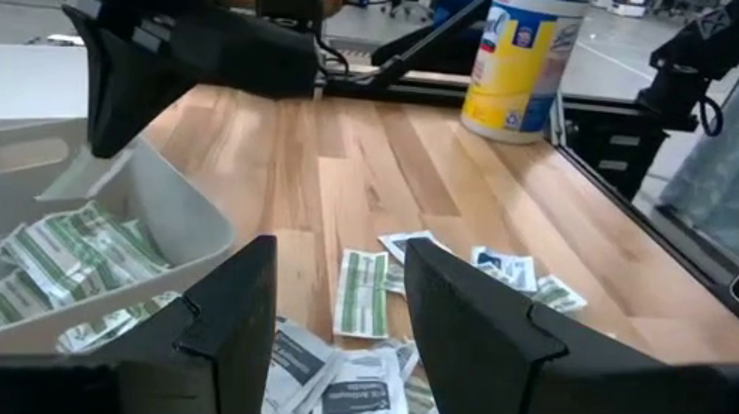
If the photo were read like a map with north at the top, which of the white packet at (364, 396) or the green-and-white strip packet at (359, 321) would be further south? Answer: The white packet
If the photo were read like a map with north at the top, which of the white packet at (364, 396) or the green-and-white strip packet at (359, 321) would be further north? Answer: The green-and-white strip packet
